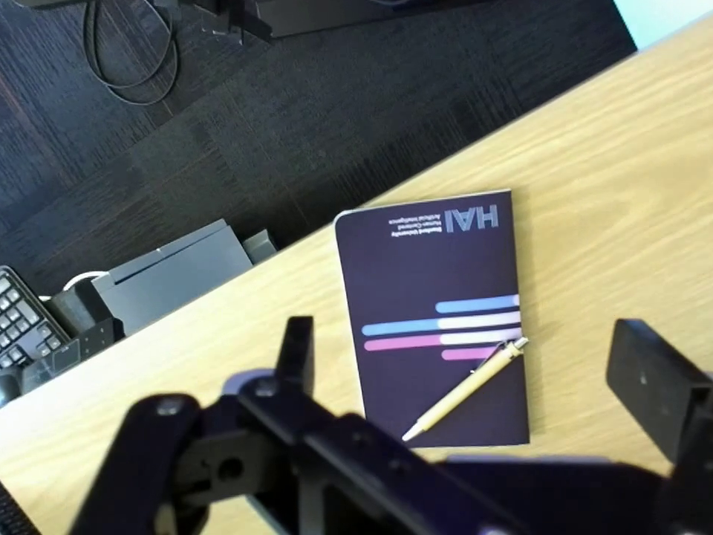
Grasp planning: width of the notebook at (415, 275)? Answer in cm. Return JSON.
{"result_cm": 13.5}
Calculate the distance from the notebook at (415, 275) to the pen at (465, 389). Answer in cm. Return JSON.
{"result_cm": 10.4}
